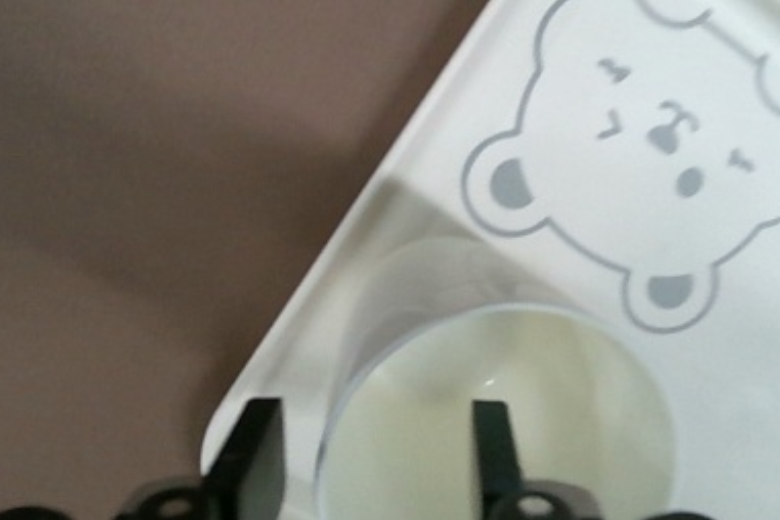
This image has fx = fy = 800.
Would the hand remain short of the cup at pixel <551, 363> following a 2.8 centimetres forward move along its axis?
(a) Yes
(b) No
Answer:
a
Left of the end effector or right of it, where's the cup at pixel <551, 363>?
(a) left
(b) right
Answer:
b
